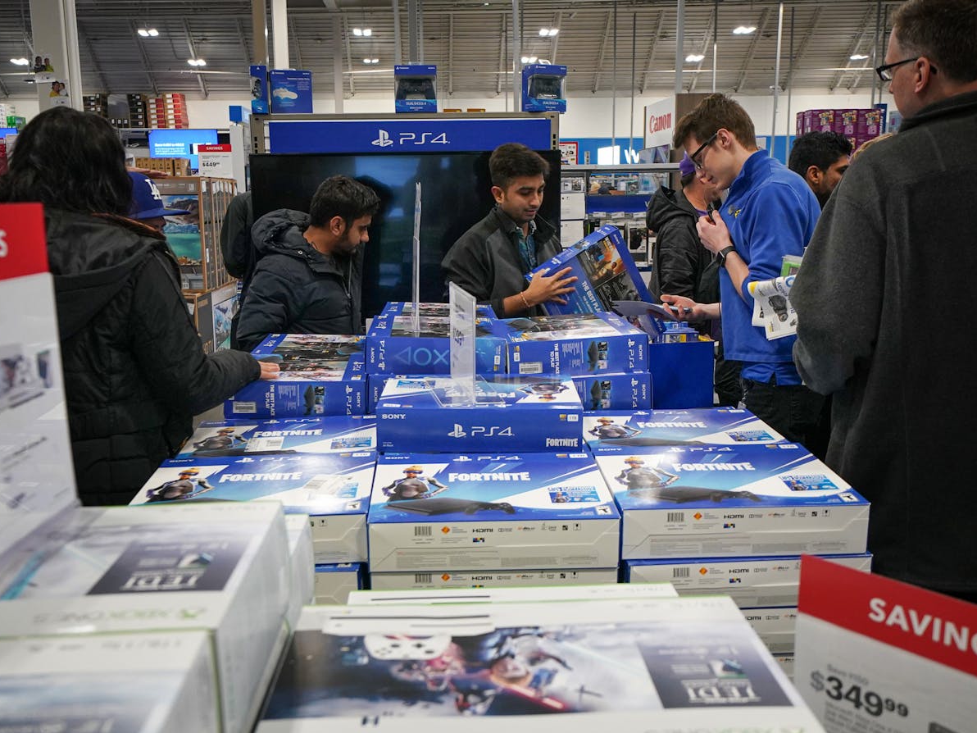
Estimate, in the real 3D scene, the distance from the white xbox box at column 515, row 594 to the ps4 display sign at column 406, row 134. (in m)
Approximately 2.93 m.
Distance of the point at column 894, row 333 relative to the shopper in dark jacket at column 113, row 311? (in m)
Approximately 1.54 m.
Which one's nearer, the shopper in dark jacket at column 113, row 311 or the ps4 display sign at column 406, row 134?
The shopper in dark jacket.
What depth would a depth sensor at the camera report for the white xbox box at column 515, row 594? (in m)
Approximately 1.63 m.
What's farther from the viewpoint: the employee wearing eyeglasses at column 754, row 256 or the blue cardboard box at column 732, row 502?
The employee wearing eyeglasses.
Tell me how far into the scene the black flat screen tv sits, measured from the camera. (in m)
Approximately 4.38 m.
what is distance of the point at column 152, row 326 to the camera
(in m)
Approximately 2.36 m.
